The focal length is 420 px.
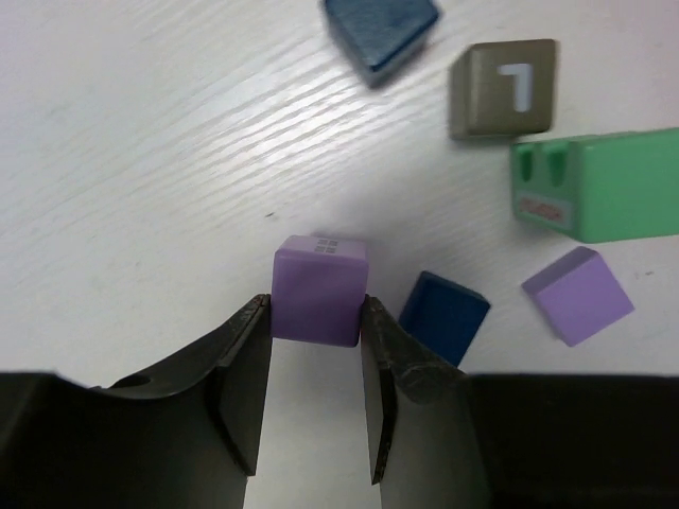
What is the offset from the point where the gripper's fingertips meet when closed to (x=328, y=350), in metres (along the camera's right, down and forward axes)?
(0.004, 0.026, 0.044)

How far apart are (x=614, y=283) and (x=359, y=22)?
13.8 cm

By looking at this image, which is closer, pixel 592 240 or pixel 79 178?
pixel 592 240

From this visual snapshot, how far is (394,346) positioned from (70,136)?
0.169 meters

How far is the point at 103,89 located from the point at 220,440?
0.525ft

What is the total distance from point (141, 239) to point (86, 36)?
8.6 cm

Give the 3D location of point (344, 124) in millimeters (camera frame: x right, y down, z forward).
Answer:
(5, -55, 171)

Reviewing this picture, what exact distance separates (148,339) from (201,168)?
0.086 m

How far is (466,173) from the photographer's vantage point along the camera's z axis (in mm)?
172

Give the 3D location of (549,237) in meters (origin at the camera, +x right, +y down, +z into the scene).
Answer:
(0.092, -0.009, 0.176)

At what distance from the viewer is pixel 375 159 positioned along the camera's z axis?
0.568 feet

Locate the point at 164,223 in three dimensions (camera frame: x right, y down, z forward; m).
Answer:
(-0.074, -0.016, 0.185)

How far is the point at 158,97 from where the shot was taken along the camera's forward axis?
6.80 inches

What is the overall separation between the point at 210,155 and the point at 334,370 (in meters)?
0.112

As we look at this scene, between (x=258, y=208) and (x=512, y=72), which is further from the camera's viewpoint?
(x=258, y=208)

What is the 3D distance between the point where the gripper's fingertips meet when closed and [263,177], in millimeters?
63

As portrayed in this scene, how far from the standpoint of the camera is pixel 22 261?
193 millimetres

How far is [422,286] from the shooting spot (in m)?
0.171

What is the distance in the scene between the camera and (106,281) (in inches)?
7.60

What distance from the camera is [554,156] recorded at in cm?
13.2

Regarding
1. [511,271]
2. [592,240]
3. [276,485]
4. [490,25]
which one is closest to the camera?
[592,240]

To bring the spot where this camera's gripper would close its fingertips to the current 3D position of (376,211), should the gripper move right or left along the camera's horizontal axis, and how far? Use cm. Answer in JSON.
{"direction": "right", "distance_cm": 2.4}

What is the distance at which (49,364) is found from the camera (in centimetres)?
20.5

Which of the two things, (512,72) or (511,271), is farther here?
(511,271)

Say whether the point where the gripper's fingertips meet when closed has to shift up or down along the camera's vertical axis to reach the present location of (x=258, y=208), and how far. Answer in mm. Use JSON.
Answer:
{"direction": "up", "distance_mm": 38}

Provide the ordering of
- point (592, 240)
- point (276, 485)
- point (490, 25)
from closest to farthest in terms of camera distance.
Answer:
point (592, 240) → point (490, 25) → point (276, 485)

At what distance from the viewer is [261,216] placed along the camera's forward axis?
18.1cm
